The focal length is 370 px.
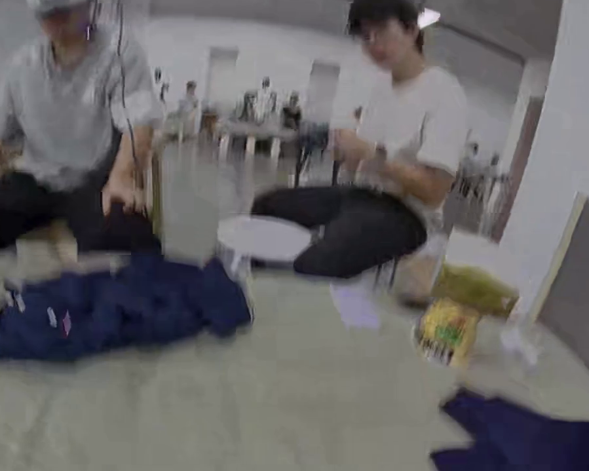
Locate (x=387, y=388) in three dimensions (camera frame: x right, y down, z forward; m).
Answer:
(0.156, 0.245, 0.562)

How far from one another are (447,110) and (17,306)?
3.727 feet

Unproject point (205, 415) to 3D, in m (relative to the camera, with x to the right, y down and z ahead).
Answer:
(-0.116, 0.229, 0.430)

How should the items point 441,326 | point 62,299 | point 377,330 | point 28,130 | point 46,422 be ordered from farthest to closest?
point 28,130, point 377,330, point 441,326, point 62,299, point 46,422

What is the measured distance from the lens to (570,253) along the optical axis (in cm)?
85.1

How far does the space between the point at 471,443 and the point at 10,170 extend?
1.377 meters

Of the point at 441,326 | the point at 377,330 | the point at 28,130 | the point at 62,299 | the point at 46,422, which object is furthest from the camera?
the point at 28,130

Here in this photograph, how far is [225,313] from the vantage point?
0.615 metres

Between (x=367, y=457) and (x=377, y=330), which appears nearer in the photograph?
(x=367, y=457)

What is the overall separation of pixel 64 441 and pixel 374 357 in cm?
52.4

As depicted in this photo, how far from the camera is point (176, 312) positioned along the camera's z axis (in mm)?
582

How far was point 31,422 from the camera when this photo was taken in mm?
346

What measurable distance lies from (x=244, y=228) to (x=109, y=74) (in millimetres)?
657

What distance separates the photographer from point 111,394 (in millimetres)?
427

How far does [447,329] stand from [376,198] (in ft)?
2.072

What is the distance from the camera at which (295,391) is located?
0.514 metres

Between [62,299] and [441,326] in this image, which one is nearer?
[62,299]

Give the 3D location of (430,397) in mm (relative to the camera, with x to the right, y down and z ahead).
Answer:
(233, 261, 556)

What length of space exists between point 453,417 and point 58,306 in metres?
0.659

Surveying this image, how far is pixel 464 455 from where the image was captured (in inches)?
17.02

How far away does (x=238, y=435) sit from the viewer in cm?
40.9

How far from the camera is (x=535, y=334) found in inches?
35.94

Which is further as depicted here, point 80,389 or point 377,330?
point 377,330
